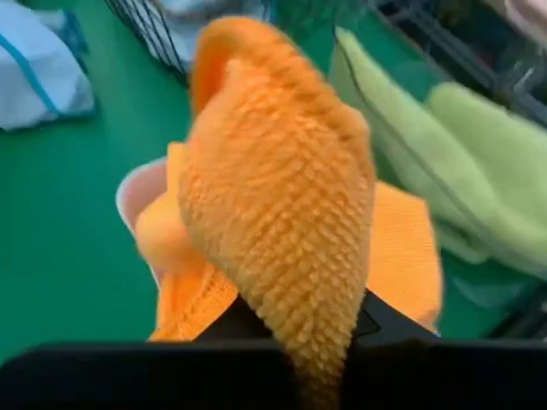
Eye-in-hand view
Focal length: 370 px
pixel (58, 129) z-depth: 33 cm.
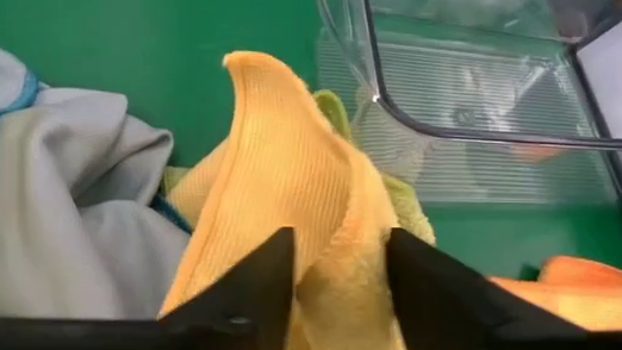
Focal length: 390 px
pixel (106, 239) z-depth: 12 cm.
